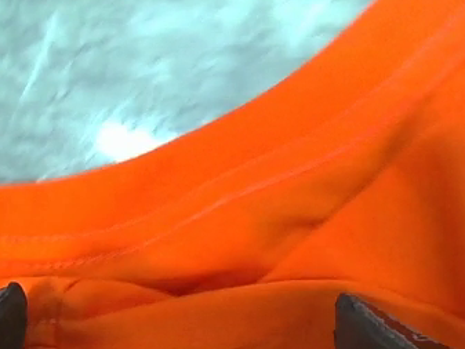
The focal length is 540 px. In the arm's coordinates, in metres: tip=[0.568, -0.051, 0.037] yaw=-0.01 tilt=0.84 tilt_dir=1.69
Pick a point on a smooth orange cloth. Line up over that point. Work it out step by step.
Smooth orange cloth: pixel (442, 170)
Going straight down, the gripper lands at: (180, 301)
Offset right in the picture ≈ 0.070 m
Offset up in the picture ≈ 0.037 m
Picture right, in the arm's axes = (cos(yaw), sin(yaw)) = (cos(-0.01), sin(-0.01)) = (1.000, -0.010)
Picture up, in the arm's axes = (-sin(yaw), cos(yaw)) = (0.010, 1.000)
Move = offset right × picture right + offset up × picture up = 0.070 × (1.000, -0.010) + 0.037 × (0.010, 1.000) = (0.070, 0.036) m
Goal = tip + move = (0.568, -0.051) + (0.070, 0.036) = (0.638, -0.015) m
Length of the move = √(0.070² + 0.036²) = 0.079 m
Lined up to begin with (within 0.02 m)? 0.079 ≥ 0.02, so no
